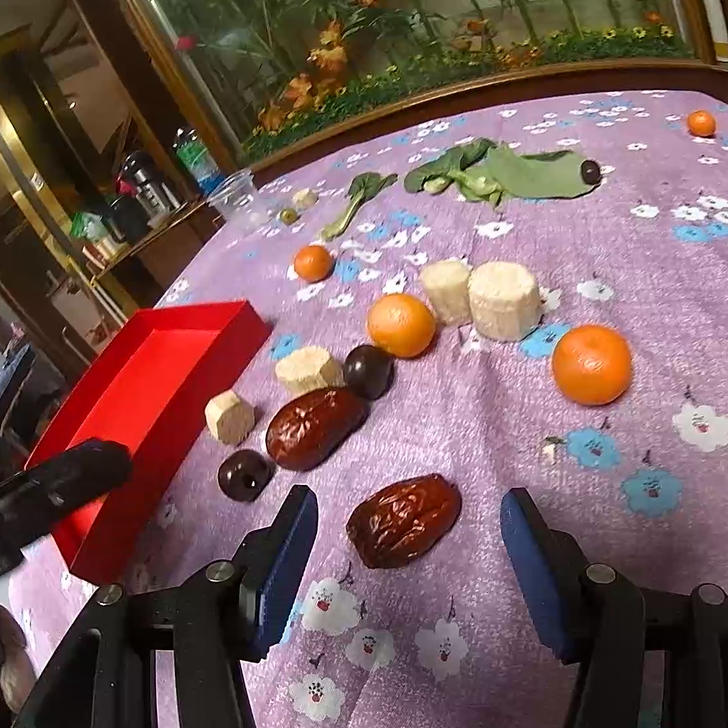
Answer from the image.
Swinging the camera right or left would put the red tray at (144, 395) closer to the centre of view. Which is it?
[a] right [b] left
[b] left
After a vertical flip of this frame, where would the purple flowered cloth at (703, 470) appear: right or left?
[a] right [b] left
[a] right
